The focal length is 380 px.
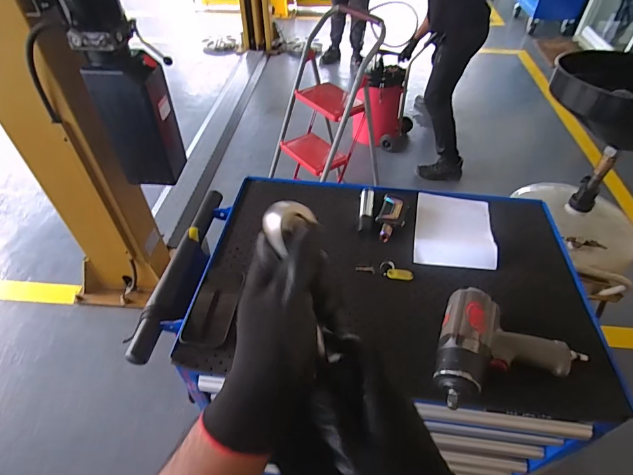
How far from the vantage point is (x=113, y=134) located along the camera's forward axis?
1307 millimetres

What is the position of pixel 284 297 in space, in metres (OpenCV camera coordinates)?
(-0.021, 0.039, 0.250)

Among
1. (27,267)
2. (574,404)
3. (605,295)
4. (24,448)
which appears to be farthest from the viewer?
(27,267)

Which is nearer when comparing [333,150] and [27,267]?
[333,150]

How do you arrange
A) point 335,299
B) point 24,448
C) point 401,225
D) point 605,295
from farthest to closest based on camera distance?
point 24,448, point 605,295, point 401,225, point 335,299

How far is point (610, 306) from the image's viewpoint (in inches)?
91.58

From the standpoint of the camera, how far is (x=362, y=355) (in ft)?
1.017

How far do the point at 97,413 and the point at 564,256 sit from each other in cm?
169.4

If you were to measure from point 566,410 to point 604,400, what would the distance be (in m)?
0.054

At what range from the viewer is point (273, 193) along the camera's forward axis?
89.1 centimetres

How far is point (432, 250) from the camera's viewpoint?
29.27 inches

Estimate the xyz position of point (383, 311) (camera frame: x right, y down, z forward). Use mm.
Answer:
(113, 124, 645)

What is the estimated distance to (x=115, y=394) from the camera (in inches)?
62.17

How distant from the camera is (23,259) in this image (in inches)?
85.87

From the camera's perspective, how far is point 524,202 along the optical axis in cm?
83.4

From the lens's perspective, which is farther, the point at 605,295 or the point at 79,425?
the point at 79,425

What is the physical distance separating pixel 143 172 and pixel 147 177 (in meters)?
0.023

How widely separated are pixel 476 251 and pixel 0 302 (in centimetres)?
217.2

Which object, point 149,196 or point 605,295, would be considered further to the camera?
point 149,196

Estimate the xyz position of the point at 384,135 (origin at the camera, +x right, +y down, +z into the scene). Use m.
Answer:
(0.492, -0.734, 2.778)

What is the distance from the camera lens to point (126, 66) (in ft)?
4.067

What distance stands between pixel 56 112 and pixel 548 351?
1.512 m

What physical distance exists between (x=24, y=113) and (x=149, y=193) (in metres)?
0.904
